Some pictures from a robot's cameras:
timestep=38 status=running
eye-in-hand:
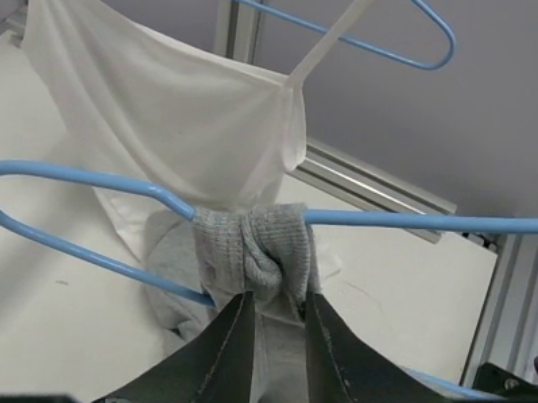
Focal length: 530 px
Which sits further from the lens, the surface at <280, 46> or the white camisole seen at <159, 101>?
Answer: The surface at <280, 46>
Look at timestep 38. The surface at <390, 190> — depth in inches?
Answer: Around 25.3in
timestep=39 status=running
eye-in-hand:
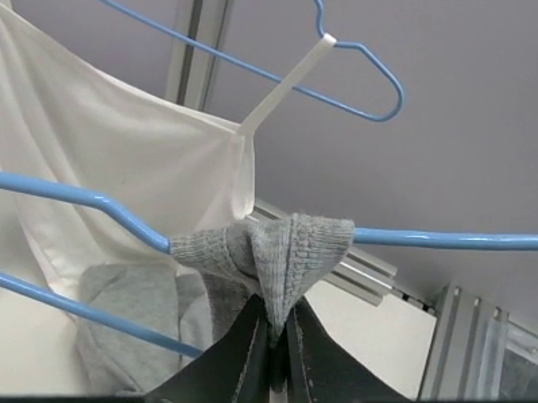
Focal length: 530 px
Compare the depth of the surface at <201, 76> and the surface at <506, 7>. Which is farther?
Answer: The surface at <201, 76>
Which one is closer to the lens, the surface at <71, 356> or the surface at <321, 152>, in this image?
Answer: The surface at <71, 356>
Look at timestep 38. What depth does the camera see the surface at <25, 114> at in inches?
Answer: Around 26.0in
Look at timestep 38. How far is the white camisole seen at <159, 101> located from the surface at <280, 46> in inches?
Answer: Around 7.0in
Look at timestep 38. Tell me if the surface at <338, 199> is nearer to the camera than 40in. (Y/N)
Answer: Y
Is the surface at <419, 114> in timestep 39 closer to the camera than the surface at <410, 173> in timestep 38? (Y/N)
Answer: Y
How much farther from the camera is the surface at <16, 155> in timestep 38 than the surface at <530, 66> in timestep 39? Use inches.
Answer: 5.6in
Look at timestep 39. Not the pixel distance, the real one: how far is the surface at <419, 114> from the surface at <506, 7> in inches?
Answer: Around 5.2in
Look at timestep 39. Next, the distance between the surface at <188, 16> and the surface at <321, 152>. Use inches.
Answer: Around 8.9in
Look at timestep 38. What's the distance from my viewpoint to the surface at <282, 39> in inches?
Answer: Around 23.1in
